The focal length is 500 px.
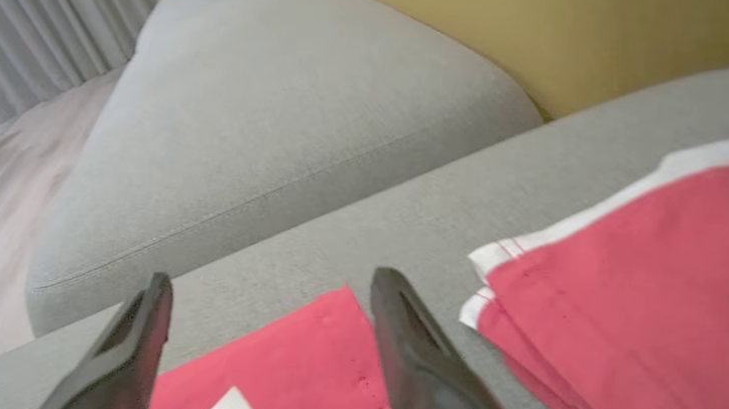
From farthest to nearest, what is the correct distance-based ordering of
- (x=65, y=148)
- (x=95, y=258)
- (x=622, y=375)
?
(x=65, y=148)
(x=95, y=258)
(x=622, y=375)

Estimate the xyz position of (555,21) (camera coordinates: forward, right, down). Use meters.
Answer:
(0.475, 0.159, -0.155)

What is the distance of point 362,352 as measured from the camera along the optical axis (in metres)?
0.18

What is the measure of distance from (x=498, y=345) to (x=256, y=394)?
8.9 centimetres

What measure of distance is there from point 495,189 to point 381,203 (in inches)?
2.73

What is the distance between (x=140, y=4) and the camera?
3.06 metres

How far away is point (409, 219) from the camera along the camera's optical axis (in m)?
0.30

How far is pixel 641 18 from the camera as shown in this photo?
429mm

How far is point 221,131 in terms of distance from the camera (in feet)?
1.72

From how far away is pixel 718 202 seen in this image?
0.18 meters

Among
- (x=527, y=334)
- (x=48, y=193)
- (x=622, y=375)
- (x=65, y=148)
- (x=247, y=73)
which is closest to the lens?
(x=622, y=375)

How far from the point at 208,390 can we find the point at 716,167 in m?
0.20

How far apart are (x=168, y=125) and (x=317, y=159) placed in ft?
0.77

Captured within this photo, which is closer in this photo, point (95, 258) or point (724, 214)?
point (724, 214)

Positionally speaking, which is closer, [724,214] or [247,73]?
[724,214]

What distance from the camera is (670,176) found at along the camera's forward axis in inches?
7.82

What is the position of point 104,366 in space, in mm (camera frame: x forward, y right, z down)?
(74, -43, 27)

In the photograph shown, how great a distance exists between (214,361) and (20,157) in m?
2.56

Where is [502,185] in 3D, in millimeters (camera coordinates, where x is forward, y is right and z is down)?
(298, 75, -10)

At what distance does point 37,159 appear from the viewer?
80.45 inches

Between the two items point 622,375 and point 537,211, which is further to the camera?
point 537,211

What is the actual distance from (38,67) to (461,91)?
349.3 centimetres

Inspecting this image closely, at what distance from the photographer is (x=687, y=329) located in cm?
14.5
